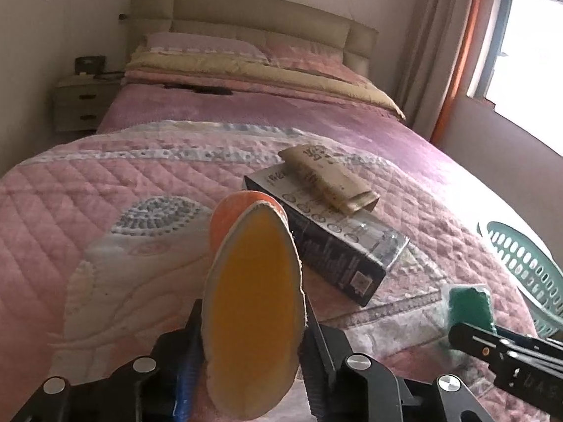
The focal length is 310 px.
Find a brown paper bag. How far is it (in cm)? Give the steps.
Location: (327, 171)
Edges: (290, 147), (369, 211)
Size in pixels = √((369 − 290)² + (211 − 147)²) = 102 px
Real size ≈ 8.5 cm
Distance = focal length × real size ÷ size in pixels = 310 × 8.5 ÷ 102 = 25.8 cm
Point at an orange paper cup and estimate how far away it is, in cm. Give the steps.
Location: (253, 315)
Edges: (202, 303), (304, 308)
Size in pixels = √((304 − 202)² + (308 − 303)²) = 102 px
Real size ≈ 3.2 cm
Distance = focal length × real size ÷ size in pixels = 310 × 3.2 ÷ 102 = 9.7 cm
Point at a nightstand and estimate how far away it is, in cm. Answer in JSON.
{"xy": [79, 101], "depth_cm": 162.4}
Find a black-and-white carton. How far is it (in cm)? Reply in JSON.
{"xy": [332, 240], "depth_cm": 20.3}
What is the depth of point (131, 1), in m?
1.50
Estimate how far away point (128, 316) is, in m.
0.17
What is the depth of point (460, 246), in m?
0.29
